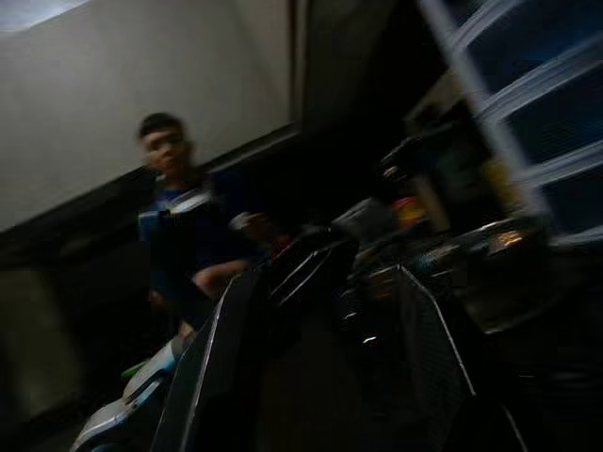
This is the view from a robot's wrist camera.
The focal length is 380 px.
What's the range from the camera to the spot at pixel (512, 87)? 20.1 in
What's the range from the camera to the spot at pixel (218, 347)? 2.9 in
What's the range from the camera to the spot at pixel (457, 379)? 2.7 in
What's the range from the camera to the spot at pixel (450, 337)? 3.0 in
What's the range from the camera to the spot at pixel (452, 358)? 2.9 in
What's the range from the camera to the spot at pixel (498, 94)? 20.8 in
